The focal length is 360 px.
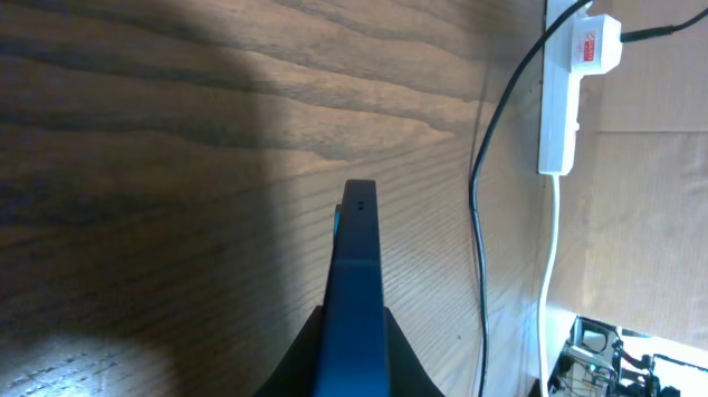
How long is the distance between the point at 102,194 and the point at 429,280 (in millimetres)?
180

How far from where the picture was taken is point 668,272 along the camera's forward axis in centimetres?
66.9

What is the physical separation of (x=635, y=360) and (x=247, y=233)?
2.389 metres

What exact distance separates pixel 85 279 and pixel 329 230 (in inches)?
3.29

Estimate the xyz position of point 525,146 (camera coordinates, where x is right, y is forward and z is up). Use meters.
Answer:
(0.163, 0.344, 0.049)

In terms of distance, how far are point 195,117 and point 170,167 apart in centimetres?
1.6

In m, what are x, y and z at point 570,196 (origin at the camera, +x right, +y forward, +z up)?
(0.326, 0.543, 0.002)

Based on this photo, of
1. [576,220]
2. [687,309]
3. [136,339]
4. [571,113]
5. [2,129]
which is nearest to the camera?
[2,129]

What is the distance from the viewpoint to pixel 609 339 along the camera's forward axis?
71.55 inches

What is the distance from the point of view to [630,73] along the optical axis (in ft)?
2.118

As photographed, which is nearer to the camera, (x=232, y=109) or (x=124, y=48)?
(x=124, y=48)

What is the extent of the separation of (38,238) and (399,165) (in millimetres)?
141

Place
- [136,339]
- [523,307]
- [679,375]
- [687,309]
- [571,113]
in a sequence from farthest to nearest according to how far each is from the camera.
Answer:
[679,375], [687,309], [523,307], [571,113], [136,339]

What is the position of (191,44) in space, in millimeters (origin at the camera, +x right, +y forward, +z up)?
(-44, 98, 42)

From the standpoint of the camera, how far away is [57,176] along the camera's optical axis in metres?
0.079

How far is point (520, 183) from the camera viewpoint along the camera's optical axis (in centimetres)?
34.8

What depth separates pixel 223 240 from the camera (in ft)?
0.369

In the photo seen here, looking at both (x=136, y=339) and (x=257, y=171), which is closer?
(x=136, y=339)

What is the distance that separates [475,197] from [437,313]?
8.5 centimetres

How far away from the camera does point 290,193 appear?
0.131m

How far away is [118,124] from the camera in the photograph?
8.7cm

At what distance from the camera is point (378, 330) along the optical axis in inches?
2.64

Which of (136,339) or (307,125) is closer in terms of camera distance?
(136,339)
